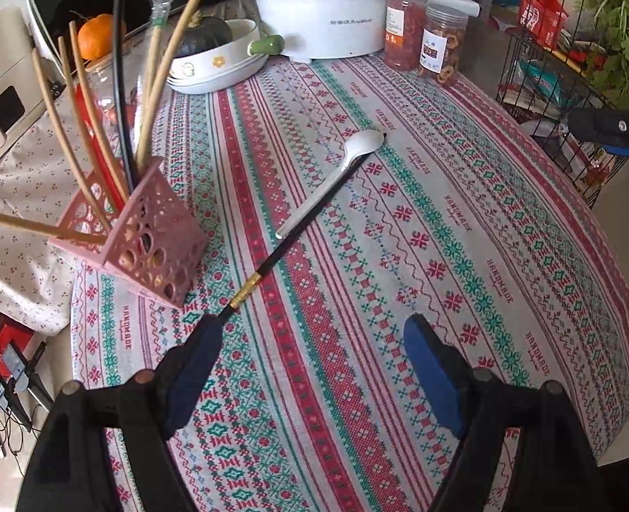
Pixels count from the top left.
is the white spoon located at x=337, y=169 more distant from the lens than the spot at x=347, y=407 yes
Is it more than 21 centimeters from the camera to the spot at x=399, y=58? yes
